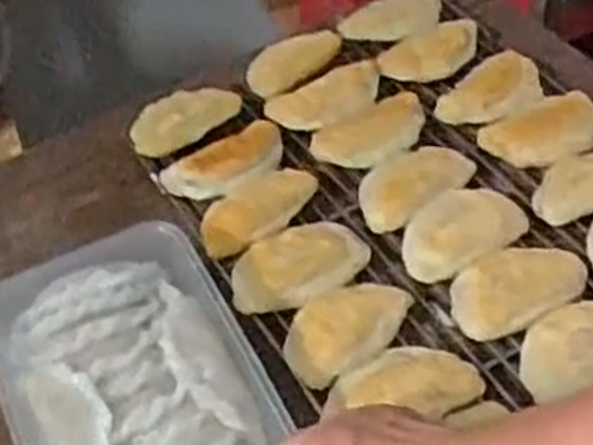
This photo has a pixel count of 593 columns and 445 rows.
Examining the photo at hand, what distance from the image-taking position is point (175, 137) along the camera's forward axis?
763 mm

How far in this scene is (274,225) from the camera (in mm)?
702

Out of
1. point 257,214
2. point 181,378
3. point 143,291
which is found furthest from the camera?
point 257,214

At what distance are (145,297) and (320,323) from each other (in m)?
0.116

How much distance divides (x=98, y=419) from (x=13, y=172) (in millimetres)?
271

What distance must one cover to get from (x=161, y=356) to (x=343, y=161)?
23.8 centimetres

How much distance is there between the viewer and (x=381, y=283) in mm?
685

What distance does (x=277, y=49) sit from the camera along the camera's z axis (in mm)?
811

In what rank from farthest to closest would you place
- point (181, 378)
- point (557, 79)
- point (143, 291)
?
point (557, 79) > point (143, 291) > point (181, 378)

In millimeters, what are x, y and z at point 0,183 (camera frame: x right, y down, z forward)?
(-233, -31, 749)

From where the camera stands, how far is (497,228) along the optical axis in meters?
0.695

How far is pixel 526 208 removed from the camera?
2.329 feet

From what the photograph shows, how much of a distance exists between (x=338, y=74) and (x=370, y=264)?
0.607 ft

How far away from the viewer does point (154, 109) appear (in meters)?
0.760

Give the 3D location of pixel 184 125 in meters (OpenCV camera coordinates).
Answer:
(-0.089, -0.078, 0.764)

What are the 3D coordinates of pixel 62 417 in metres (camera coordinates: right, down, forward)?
(-0.137, 0.114, 0.563)

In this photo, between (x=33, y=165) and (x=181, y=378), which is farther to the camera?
(x=33, y=165)

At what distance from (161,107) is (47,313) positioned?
0.212m

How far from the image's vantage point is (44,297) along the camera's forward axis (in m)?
0.628

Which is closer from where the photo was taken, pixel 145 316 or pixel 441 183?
pixel 145 316

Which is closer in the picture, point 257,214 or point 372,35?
point 257,214

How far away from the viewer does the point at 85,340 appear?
0.597m
